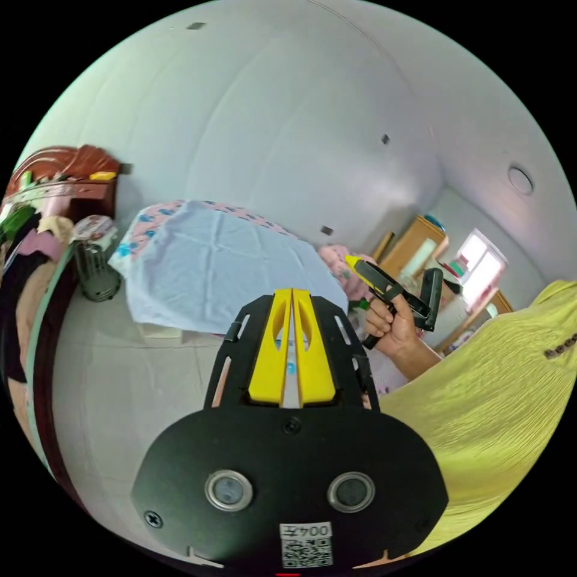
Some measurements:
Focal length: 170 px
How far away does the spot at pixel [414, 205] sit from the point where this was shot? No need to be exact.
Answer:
2.1 meters.
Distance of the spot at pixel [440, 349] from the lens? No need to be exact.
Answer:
2.2 meters.
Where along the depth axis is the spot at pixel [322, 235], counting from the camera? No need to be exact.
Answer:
2.0 meters.
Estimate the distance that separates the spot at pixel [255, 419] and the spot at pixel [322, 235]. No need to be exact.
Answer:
2.1 meters.
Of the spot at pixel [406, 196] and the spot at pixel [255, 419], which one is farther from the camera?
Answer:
The spot at pixel [406, 196].
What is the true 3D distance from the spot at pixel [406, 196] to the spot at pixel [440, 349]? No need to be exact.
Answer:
2.6 meters.
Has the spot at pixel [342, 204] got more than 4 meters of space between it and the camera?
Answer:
Nope.
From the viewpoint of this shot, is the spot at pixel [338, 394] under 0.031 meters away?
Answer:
Nope.
